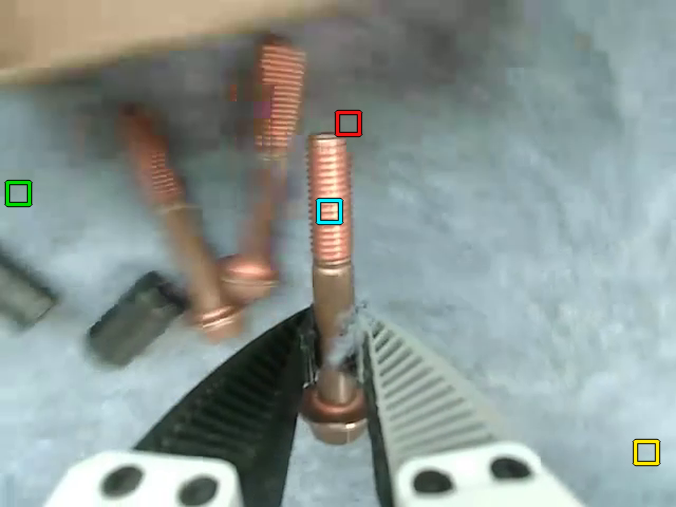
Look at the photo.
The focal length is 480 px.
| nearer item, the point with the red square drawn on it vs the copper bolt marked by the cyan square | the copper bolt marked by the cyan square |
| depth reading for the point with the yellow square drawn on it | 18.3 cm |
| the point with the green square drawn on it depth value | 15.2 cm |
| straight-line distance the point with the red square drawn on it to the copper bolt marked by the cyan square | 4.1 cm |
